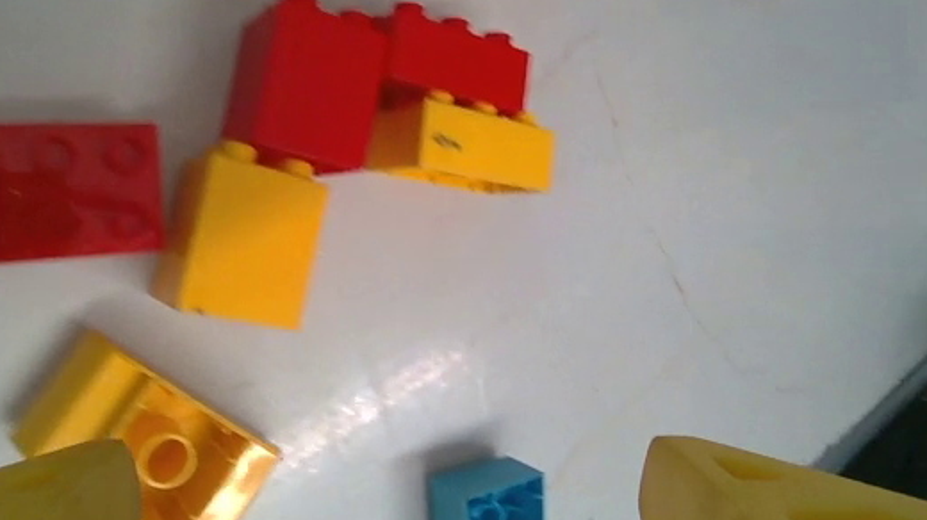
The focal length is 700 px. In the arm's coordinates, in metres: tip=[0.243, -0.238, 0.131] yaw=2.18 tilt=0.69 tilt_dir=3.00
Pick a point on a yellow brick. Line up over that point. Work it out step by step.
Yellow brick: pixel (239, 255)
Spot straight below the gripper: (183, 356)
Error right in the image ≈ 0.006 m
Error up in the image ≈ 0.028 m
Image right, in the arm's axes = (cos(yaw), sin(yaw)) = (cos(2.18), sin(2.18)) = (-0.572, 0.820)
Image up, in the arm's axes = (-sin(yaw), cos(yaw)) = (-0.820, -0.572)
Move = error right * image right + error up * image up = 0.006 * (-0.572, 0.820) + 0.028 * (-0.820, -0.572) = (-0.026, -0.011) m
Target = tip + move = (0.243, -0.238) + (-0.026, -0.011) = (0.217, -0.249) m
Distance to move = sqrt((-0.026)^2 + (-0.011)^2) = 0.028 m
Lined up to begin with (within 0.02 m)? 0.028 >= 0.02, so no
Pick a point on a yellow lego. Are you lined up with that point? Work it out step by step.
Yellow lego: pixel (200, 465)
Spot straight below the gripper: (183, 356)
Error right in the image ≈ 0.002 m
Error up in the image ≈ -0.026 m
Image right, in the arm's axes = (cos(yaw), sin(yaw)) = (cos(2.18), sin(2.18)) = (-0.572, 0.820)
Image up, in the arm's axes = (-sin(yaw), cos(yaw)) = (-0.820, -0.572)
Move = error right * image right + error up * image up = 0.002 * (-0.572, 0.820) + (-0.026) * (-0.820, -0.572) = (0.020, 0.017) m
Target = tip + move = (0.243, -0.238) + (0.020, 0.017) = (0.263, -0.221) m
Distance to move = sqrt(0.020^2 + 0.017^2) = 0.026 m
Lined up (within 0.02 m)? 0.026 >= 0.02, so no
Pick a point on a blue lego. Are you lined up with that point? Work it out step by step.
Blue lego: pixel (485, 504)
Spot straight below the gripper: (183, 356)
Error right in the image ≈ 0.095 m
Error up in the image ≈ -0.055 m
Image right, in the arm's axes = (cos(yaw), sin(yaw)) = (cos(2.18), sin(2.18)) = (-0.572, 0.820)
Image up, in the arm's axes = (-sin(yaw), cos(yaw)) = (-0.820, -0.572)
Move = error right * image right + error up * image up = 0.095 * (-0.572, 0.820) + (-0.055) * (-0.820, -0.572) = (-0.009, 0.109) m
Target = tip + move = (0.243, -0.238) + (-0.009, 0.109) = (0.234, -0.129) m
Distance to move = sqrt((-0.009)^2 + 0.109^2) = 0.109 m
Lined up (within 0.02 m)? 0.109 >= 0.02, so no
